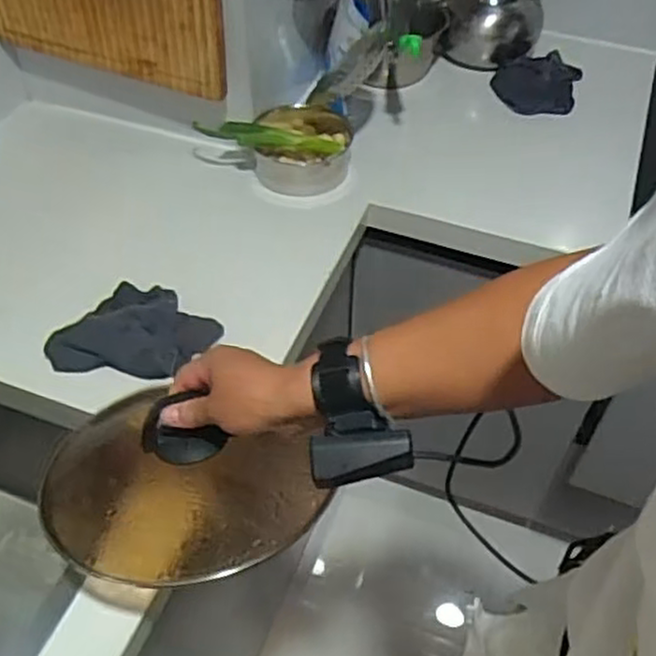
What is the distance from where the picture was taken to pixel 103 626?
61.0 cm

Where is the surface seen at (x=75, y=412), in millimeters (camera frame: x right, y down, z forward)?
(-256, 86, 738)

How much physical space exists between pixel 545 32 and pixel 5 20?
2.743ft

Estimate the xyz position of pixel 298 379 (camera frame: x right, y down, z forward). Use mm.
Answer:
(-20, 36, 501)

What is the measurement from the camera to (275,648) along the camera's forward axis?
1.367m

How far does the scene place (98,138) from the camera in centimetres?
102.7

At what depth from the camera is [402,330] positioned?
0.480m

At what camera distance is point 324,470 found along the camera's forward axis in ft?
1.596

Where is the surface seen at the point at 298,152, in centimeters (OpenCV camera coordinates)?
(-4.0, -23.7, 97.9)

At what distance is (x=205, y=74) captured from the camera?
0.918 m

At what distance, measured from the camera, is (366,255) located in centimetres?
112.1

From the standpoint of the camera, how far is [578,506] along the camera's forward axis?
3.743ft

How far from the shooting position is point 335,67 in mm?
1025
